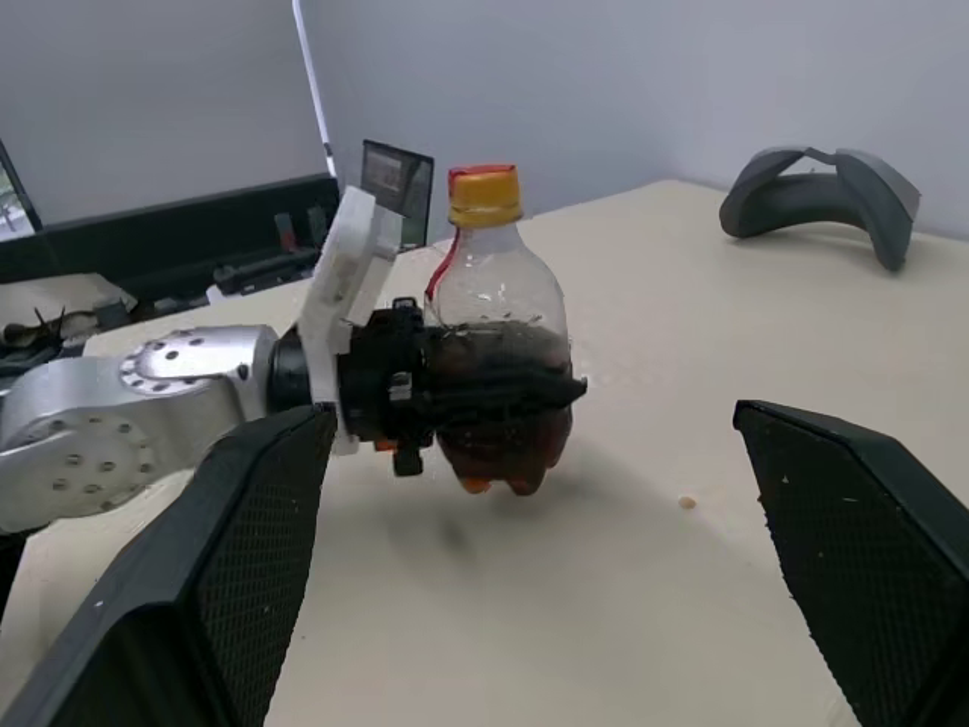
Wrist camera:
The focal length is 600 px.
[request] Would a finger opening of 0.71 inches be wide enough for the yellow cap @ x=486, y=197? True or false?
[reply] false
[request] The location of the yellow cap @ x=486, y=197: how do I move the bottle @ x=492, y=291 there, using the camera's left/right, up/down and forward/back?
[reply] 0.1 inches left, then 1.5 inches up, then 0.6 inches back
